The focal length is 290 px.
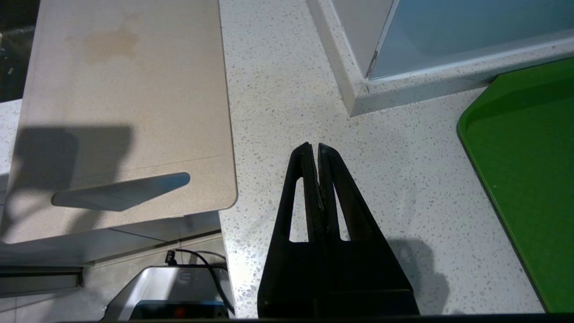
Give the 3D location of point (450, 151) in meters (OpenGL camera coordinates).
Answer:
(0.204, 0.013, -0.360)

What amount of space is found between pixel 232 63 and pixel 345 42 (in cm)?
15.8

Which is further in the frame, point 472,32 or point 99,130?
point 99,130

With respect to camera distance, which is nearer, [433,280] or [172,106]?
[433,280]

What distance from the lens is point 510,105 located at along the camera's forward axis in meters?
0.370

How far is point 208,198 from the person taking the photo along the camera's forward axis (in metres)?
0.343

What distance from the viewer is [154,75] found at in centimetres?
39.4

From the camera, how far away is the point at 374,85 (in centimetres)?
33.0

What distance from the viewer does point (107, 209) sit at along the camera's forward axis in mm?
340

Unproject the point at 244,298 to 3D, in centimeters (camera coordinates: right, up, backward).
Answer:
(-4.6, -14.4, -30.4)

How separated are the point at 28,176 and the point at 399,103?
47.3 cm

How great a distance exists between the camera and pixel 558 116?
0.373m

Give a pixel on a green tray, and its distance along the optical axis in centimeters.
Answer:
[524, 170], 34.9 centimeters

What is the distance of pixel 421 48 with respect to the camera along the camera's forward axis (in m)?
0.302

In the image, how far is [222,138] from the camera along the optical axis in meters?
0.367

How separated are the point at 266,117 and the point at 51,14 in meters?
0.369

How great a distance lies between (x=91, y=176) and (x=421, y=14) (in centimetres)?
40.3
